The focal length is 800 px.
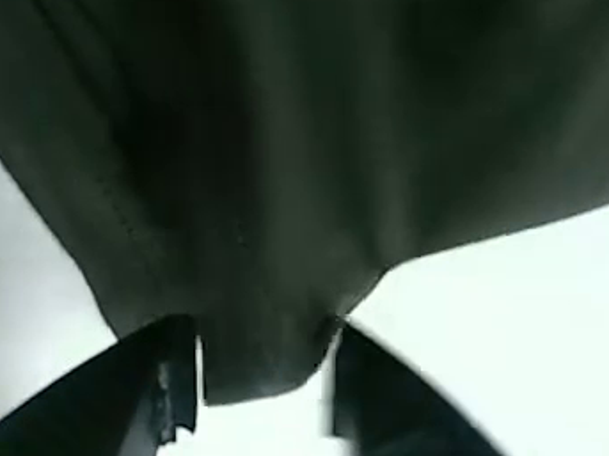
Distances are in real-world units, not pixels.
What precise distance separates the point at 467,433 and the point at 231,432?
71mm

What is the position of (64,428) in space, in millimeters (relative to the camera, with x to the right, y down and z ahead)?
(-31, 26, 102)

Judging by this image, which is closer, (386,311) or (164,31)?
(164,31)

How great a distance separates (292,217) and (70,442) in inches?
2.20

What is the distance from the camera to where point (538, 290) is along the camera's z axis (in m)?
0.15

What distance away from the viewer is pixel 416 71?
131 mm

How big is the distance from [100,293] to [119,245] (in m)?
0.01

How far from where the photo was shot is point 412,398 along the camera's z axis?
11.4 cm

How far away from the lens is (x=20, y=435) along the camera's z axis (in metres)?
0.10

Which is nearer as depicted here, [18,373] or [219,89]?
[219,89]

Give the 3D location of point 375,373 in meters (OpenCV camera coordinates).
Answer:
(0.011, 0.022, 0.121)

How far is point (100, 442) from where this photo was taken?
0.325 feet

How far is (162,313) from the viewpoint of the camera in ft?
0.48

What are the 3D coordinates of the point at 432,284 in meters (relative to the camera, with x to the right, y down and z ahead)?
(0.023, 0.010, 0.149)

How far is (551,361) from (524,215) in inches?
1.29

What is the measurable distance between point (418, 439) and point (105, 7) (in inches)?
3.14

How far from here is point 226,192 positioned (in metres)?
0.14

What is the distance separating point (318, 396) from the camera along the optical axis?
0.16 metres

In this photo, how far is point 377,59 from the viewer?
5.11 inches
